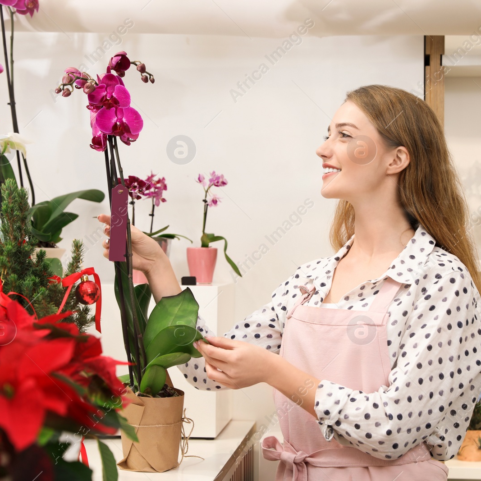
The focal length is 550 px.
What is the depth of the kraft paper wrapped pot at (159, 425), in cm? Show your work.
Edges: (129, 388), (130, 471)
True size ≈ 14.9 cm
Size in pixels = √((130 − 129)² + (471 − 388)²) = 83 px
Distance from the camera = focal length × true size ÷ size in pixels = 550 × 14.9 ÷ 83 = 98.7 cm
